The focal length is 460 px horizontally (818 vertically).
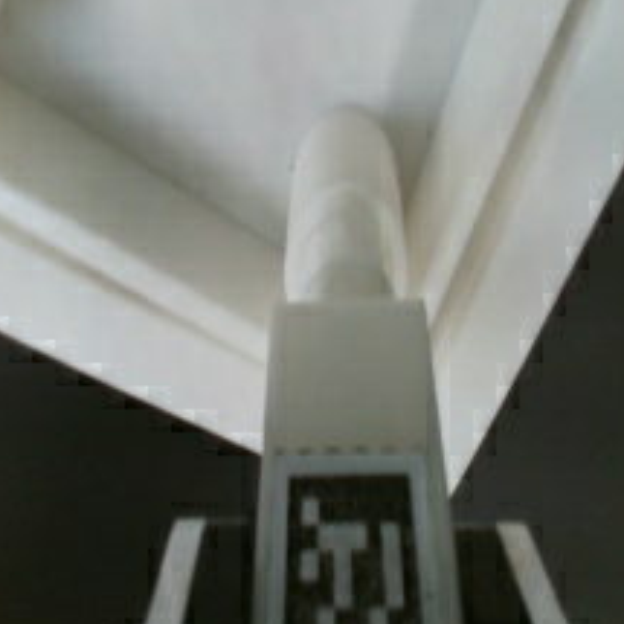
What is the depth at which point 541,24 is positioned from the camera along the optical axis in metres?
0.101

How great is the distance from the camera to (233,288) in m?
0.132

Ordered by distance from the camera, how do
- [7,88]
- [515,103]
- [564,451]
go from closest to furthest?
[515,103]
[7,88]
[564,451]

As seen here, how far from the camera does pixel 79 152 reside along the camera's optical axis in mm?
132

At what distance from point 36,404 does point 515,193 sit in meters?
0.175

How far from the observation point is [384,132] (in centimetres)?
13.6

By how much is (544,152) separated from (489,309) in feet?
0.092

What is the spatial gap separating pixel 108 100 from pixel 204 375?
0.053 metres

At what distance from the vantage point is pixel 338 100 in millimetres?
133

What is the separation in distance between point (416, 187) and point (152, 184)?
80 mm

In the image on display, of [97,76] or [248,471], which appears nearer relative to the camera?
[97,76]

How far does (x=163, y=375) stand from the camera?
5.39 inches

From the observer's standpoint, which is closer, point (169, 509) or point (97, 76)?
point (97, 76)

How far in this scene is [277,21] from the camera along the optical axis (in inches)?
4.98

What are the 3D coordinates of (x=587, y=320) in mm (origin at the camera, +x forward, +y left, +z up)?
(163, -98, -2)

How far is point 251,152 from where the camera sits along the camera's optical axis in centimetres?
13.9

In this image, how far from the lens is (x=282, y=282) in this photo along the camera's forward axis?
14.2 cm

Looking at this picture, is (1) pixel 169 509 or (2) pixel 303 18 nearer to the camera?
(2) pixel 303 18

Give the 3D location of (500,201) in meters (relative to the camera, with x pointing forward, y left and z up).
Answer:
(0.117, -0.048, 0.016)

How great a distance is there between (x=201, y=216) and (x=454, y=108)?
7.6 cm

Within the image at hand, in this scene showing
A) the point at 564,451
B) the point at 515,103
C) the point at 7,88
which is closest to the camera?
the point at 515,103

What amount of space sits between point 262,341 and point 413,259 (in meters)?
0.046

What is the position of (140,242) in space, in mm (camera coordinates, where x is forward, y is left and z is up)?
(126, 47, 11)
